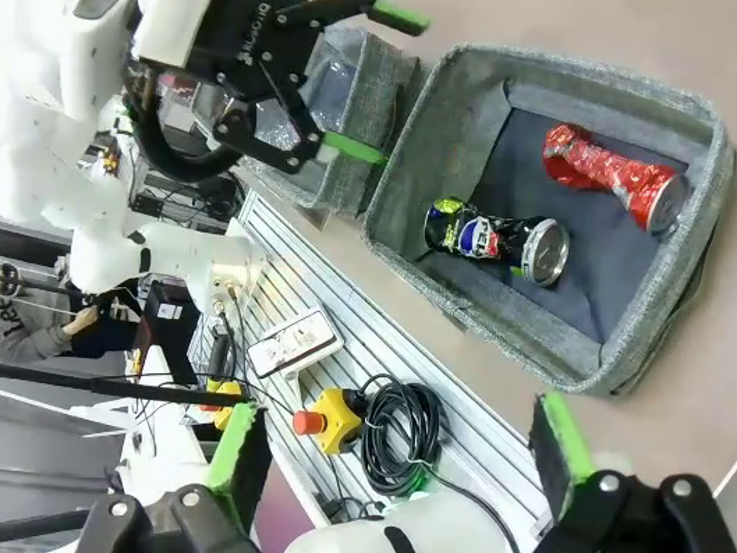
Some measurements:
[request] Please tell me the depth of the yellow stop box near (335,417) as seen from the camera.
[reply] ~73.2cm
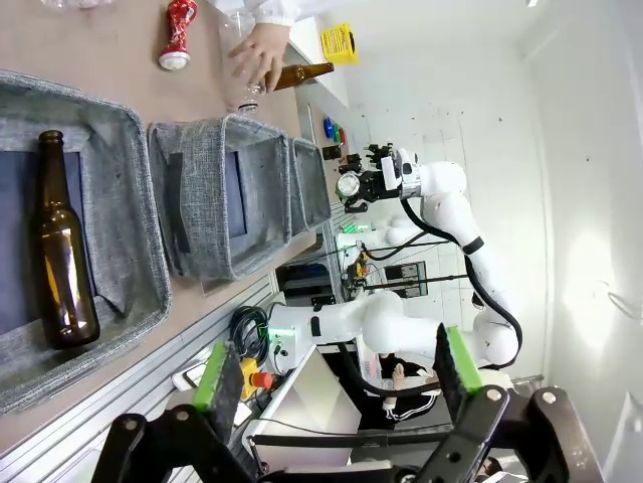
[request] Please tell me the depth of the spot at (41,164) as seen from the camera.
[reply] ~25.5cm
